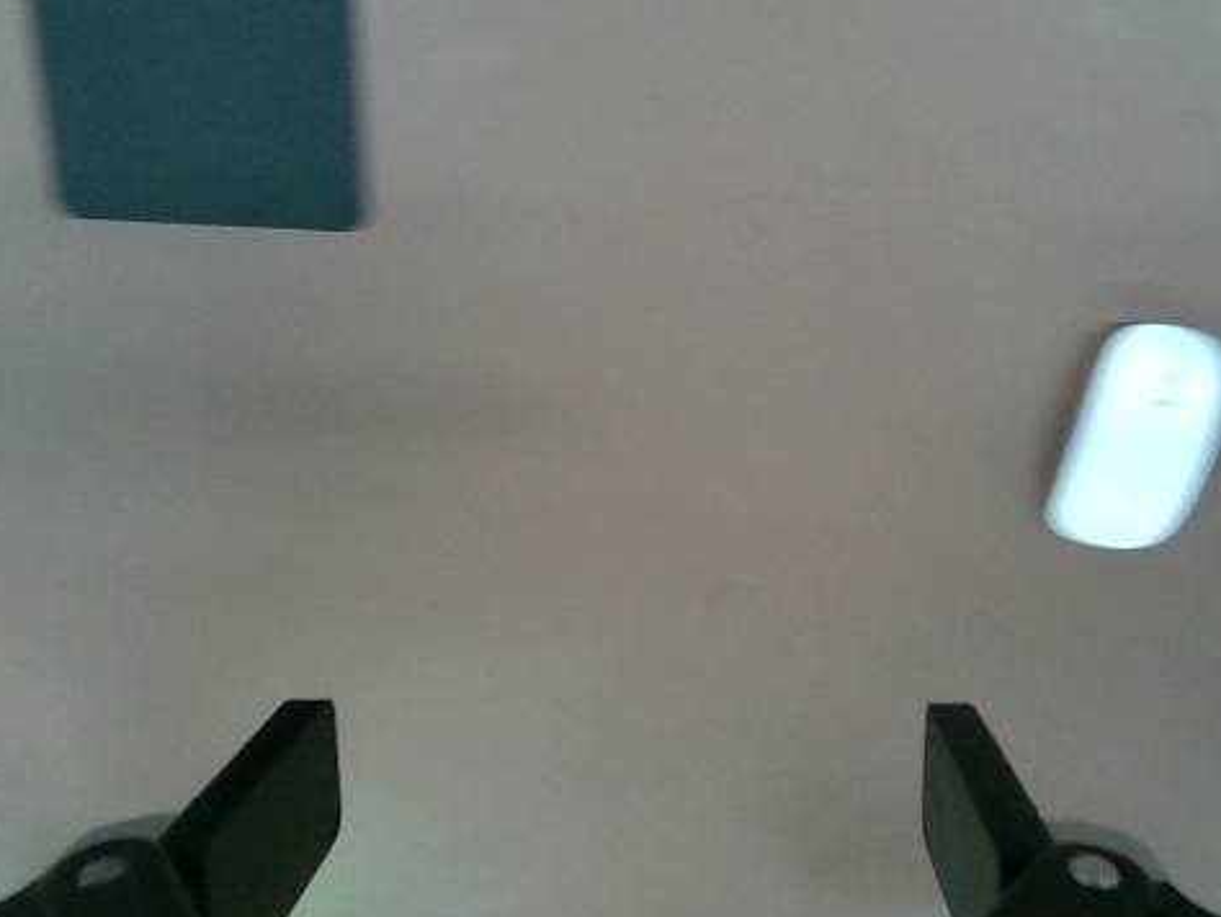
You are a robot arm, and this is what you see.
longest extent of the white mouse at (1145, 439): 11 cm
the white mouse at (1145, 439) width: 6 cm
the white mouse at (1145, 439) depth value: 45 cm
